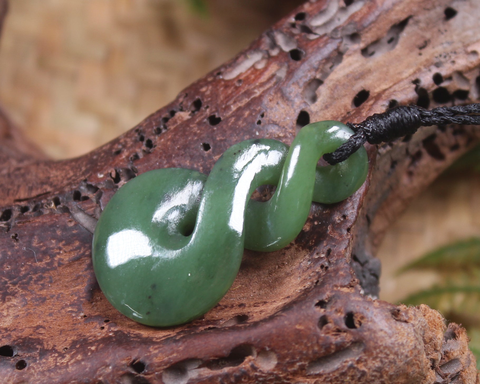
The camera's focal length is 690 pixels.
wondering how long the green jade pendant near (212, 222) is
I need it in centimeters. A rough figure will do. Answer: My estimate is 4cm.
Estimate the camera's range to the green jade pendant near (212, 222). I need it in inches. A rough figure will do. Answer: Close to 4in.
